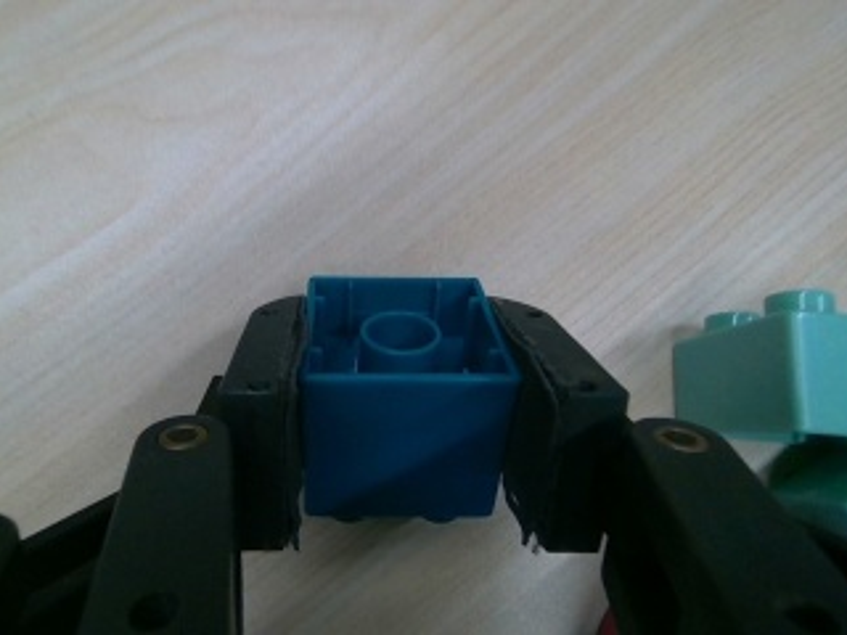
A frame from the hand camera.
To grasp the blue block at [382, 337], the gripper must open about 0.030 m.
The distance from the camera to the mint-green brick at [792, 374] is 0.087 m.
